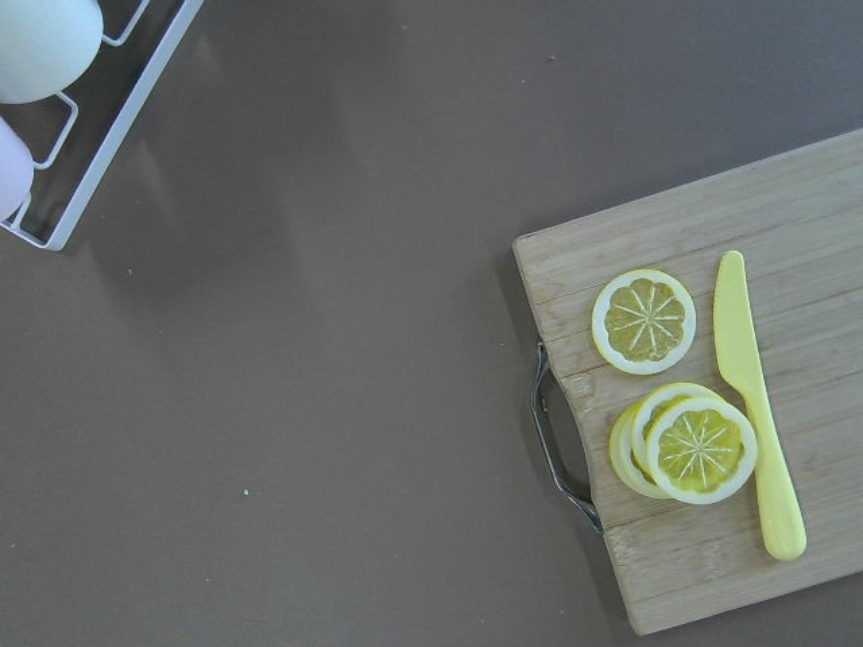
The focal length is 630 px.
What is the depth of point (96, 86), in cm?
38.1
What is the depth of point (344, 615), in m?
0.372
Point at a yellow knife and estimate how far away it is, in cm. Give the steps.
Location: (784, 529)
Edge pixels: (720, 266), (787, 560)
Span in pixels = √((787 - 720)² + (560 - 266)²) = 302 px
Physical span ≈ 16.6 cm
Distance = focal length × physical span / span in pixels = 630 × 16.6 / 302 = 34.6 cm
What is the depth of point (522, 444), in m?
0.370
